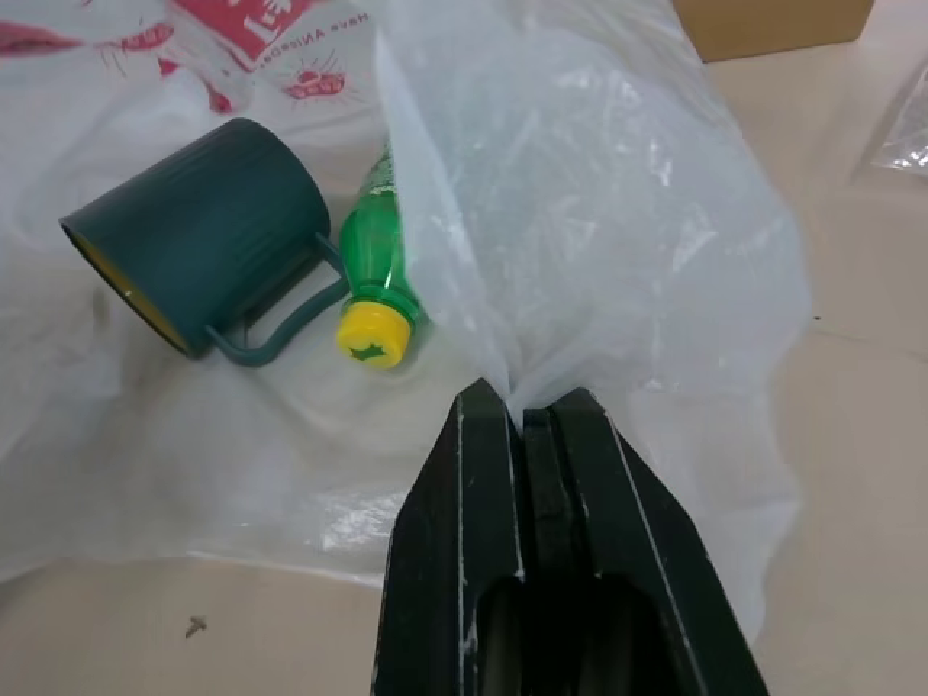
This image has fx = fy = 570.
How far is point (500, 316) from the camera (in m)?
0.086
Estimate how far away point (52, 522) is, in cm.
22.6
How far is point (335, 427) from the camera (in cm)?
23.6
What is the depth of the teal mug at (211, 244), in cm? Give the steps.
True size ≈ 9.8 cm
Edge pixels: (162, 161), (276, 355)
Size in pixels = √((276 − 162)² + (355 − 161)²) = 225 px
Distance from the camera = focal length × true size / size in pixels = 570 × 9.8 / 225 = 24.8 cm
